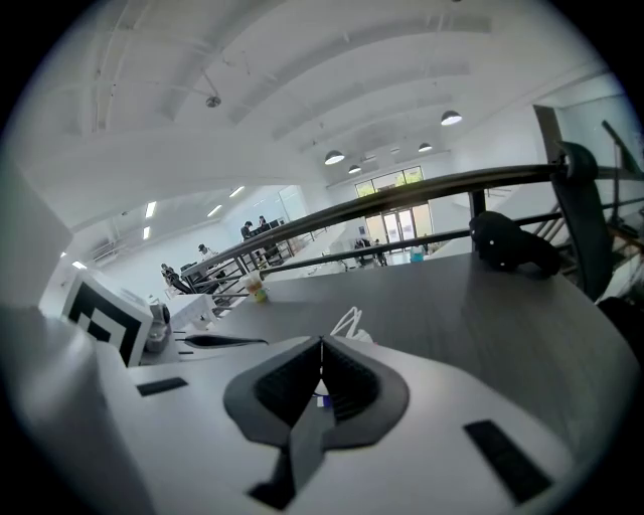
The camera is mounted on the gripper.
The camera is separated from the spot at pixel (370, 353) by 2.9 in.
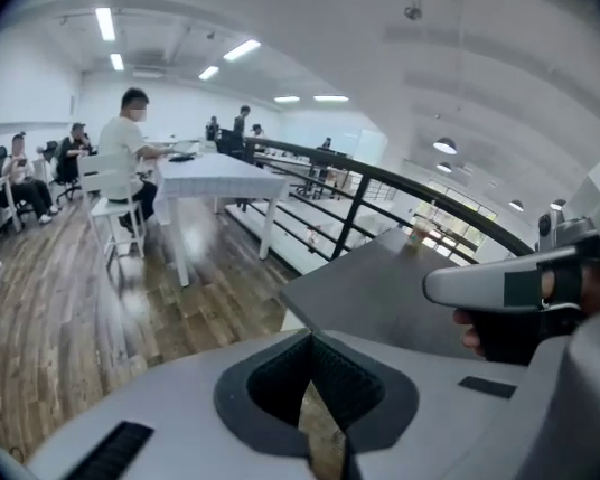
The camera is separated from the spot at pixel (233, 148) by 88.6 in.
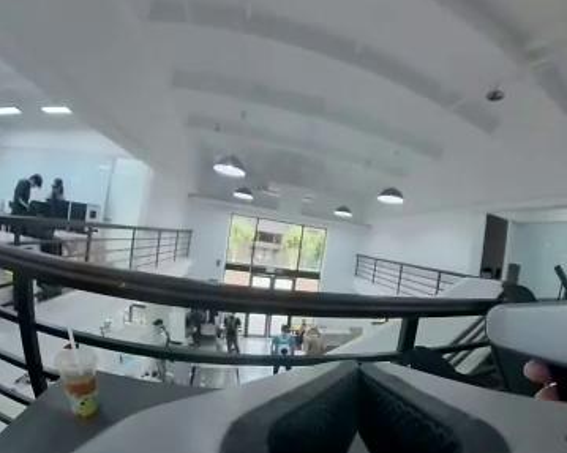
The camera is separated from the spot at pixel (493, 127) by 120.5 in.
